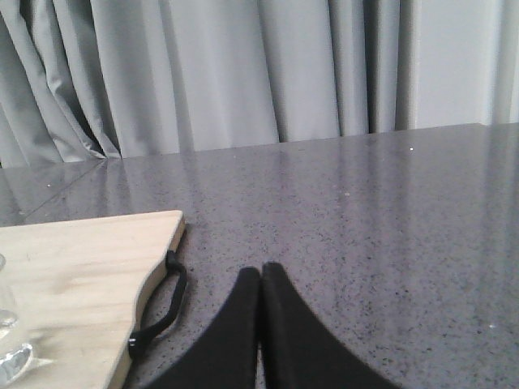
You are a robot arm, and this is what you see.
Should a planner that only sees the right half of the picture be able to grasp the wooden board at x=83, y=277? no
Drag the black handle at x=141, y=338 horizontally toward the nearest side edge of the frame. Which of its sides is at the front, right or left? left
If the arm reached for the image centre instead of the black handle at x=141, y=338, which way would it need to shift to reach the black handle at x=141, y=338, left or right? left
